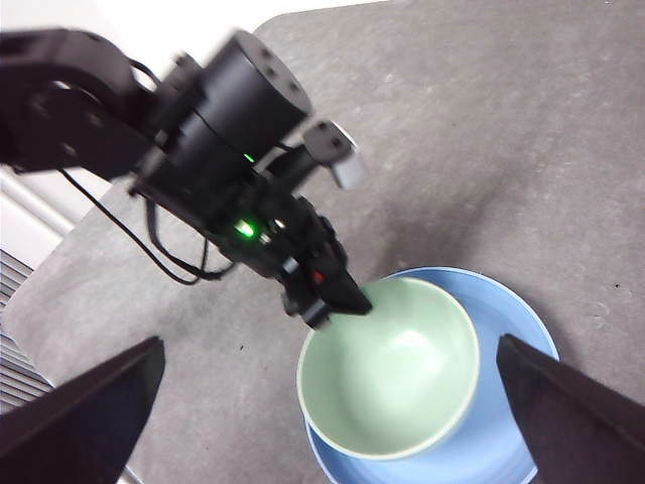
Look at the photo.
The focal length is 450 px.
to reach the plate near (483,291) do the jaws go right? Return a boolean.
True
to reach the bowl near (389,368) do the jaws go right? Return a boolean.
True
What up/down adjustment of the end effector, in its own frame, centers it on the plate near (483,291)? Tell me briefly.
You'd move 10.4 centimeters down.
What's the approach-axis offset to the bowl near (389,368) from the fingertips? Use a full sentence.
The bowl near (389,368) lies ahead of the gripper tips, along the gripper axis, by 19.9 centimeters.
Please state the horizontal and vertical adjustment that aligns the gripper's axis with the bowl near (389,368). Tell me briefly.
The gripper should go 4.7 centimeters right and 15.6 centimeters down.
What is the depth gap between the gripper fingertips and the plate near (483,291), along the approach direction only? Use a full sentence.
In the gripper's forward direction, the gap from the tips to the plate near (483,291) measures 23.3 centimeters.
